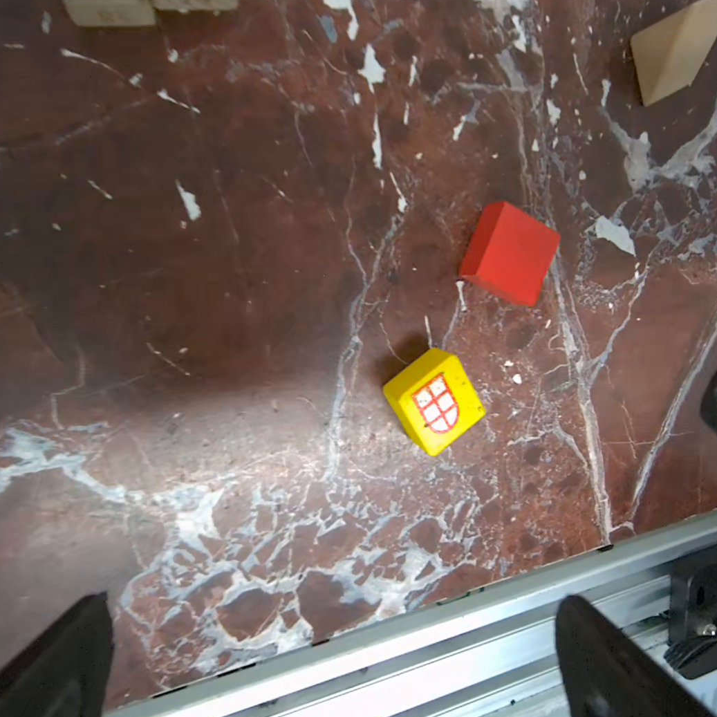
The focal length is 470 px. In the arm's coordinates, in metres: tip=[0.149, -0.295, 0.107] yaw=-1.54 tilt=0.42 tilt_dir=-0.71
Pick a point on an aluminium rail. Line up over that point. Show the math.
Aluminium rail: at (394, 664)
Where the gripper would land: (260, 455)
Gap right in the image ~ 0.062 m
Gap up in the image ~ -0.106 m
Image right, in the arm's axes = (cos(yaw), sin(yaw)) = (cos(-1.54), sin(-1.54)) = (0.031, -1.000)
Image up, in the arm's axes = (-sin(yaw), cos(yaw)) = (1.000, 0.031)
Move = gap right * image right + gap up * image up = 0.062 * (0.031, -1.000) + (-0.106) * (1.000, 0.031) = (-0.104, -0.065) m
Target = tip + move = (0.149, -0.295) + (-0.104, -0.065) = (0.045, -0.360) m
Length of the move = sqrt((-0.104)**2 + (-0.065)**2) = 0.123 m
Lined up to begin with (within 0.02 m)? 0.123 >= 0.02, so no
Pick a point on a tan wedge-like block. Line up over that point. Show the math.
Tan wedge-like block: at (683, 44)
Where the gripper would land: (260, 455)
Gap right in the image ~ 0.175 m
Gap up in the image ~ 0.155 m
Image right, in the arm's axes = (cos(yaw), sin(yaw)) = (cos(-1.54), sin(-1.54)) = (0.031, -1.000)
Image up, in the arm's axes = (-sin(yaw), cos(yaw)) = (1.000, 0.031)
Move = gap right * image right + gap up * image up = 0.175 * (0.031, -1.000) + 0.155 * (1.000, 0.031) = (0.160, -0.170) m
Target = tip + move = (0.149, -0.295) + (0.160, -0.170) = (0.309, -0.465) m
Length of the move = sqrt(0.160**2 + (-0.170)**2) = 0.233 m
Lined up to begin with (within 0.02 m)? 0.233 >= 0.02, so no
